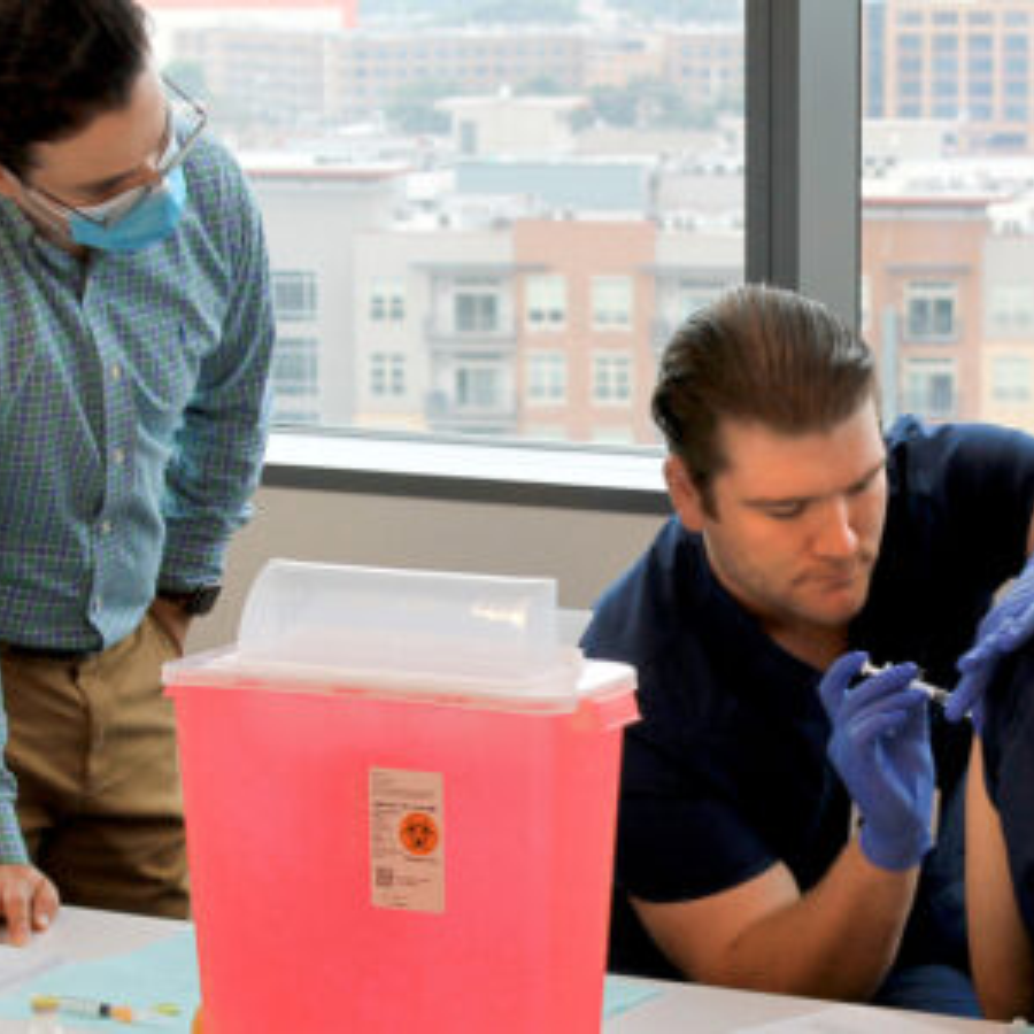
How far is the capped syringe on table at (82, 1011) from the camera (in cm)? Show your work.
Opposite edges: (28, 1004), (134, 1013)
Physical size ≈ 6.6 cm
Apparent size = √((134 - 28)² + (1013 - 1004)²) = 106 px
Focal length ≈ 4570 px
Depth = focal length × physical size / apparent size = 4570 × 6.6 / 106 = 284.5 cm
